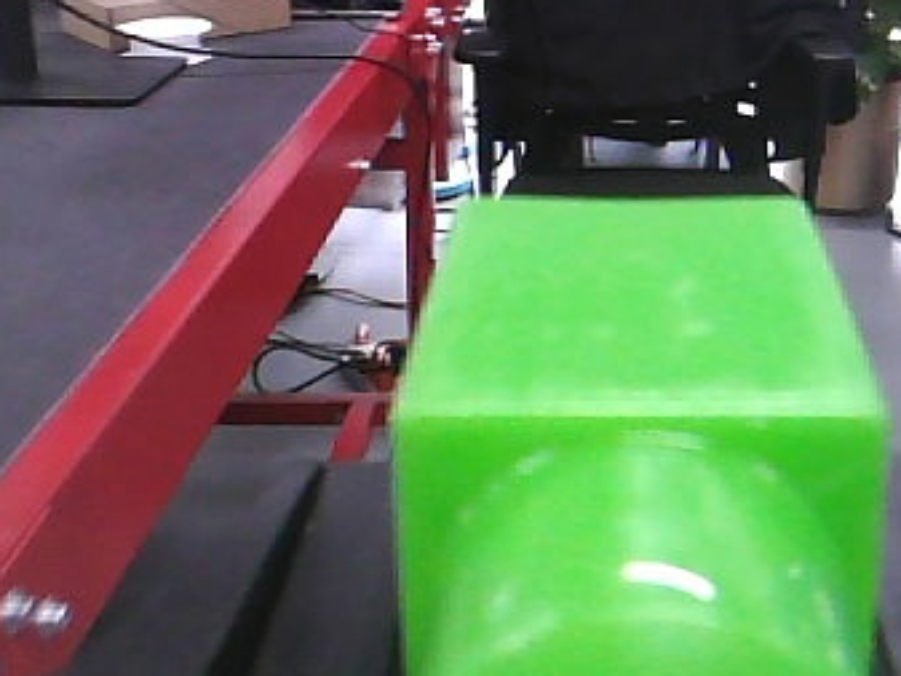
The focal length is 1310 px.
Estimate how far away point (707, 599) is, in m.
0.08
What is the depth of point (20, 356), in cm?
80.7
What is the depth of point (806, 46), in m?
2.22
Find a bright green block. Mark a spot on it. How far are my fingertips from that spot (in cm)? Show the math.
Where the fingertips would meet: pixel (607, 496), depth ≈ 12.0 cm
Bright green block: pixel (642, 420), depth ≈ 8.5 cm
Forward = object depth − fingertip depth = 8.5 − 12.0 = -3.5 cm
Right of the fingertips ≈ 0.2 cm
Down from the fingertips ≈ -1.4 cm
Total distance = √(forward² + right² + down²) = √((-3.5)² + 0.2² + (-1.4)²) = 3.8 cm
